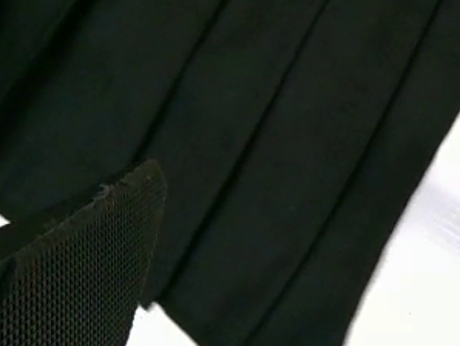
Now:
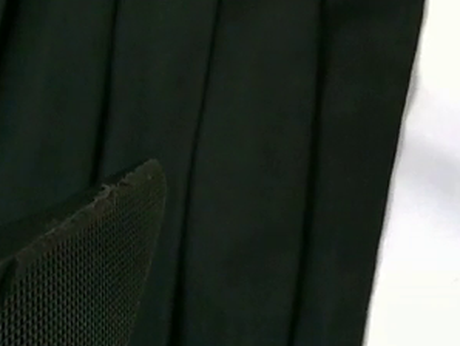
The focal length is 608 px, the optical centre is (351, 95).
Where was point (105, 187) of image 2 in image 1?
on the gripper
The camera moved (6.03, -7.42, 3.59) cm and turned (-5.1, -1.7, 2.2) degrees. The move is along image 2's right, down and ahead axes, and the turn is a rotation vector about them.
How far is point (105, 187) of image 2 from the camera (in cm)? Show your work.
In image 1: it moves with the camera, so can't triangulate
Depth by eye ≈ 11.9 cm
